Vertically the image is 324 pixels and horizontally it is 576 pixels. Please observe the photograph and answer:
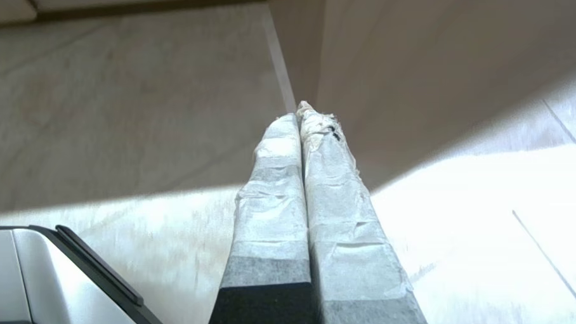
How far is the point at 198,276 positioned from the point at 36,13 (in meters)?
0.540

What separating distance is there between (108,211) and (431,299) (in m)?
0.562

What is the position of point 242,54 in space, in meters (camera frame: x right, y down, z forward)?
(-0.089, -0.207, 0.775)

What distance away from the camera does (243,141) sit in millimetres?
730

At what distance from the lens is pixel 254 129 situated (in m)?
0.737

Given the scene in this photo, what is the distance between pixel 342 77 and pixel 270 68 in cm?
39.0

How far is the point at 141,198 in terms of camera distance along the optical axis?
0.689 metres

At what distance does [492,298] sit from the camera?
71.1 centimetres

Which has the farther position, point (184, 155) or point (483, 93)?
point (184, 155)

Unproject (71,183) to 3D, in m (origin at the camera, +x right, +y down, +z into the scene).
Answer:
(-0.374, 0.038, 0.685)

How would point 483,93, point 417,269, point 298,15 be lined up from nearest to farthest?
point 483,93 → point 298,15 → point 417,269

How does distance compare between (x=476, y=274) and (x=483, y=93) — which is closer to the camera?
(x=483, y=93)

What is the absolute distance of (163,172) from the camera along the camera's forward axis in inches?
27.72

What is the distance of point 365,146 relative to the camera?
0.381 metres

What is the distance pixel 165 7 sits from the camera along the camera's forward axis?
0.786 m

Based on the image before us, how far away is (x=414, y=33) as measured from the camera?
0.245m

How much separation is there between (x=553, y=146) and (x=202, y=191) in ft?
2.148

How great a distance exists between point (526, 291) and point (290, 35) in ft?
1.909

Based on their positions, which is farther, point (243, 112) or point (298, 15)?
point (243, 112)

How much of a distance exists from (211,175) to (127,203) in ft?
0.492

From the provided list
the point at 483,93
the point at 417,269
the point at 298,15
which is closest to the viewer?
the point at 483,93

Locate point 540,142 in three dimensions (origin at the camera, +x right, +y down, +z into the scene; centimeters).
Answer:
(47.3, -3.6, 78.6)

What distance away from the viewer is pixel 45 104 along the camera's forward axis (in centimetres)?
71.5
